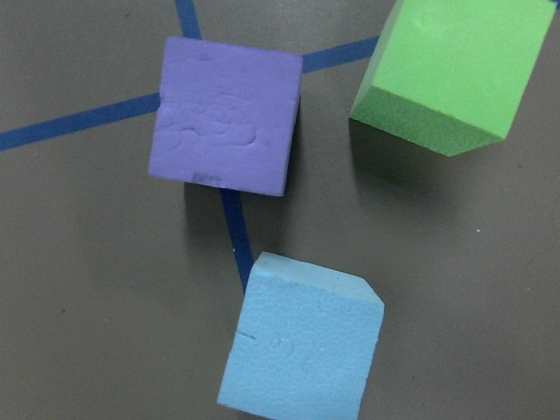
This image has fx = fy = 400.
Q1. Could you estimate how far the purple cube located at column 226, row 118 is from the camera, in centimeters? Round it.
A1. The depth is 17 cm.

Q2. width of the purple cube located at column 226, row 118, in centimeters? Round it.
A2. About 6 cm, judging by the image.

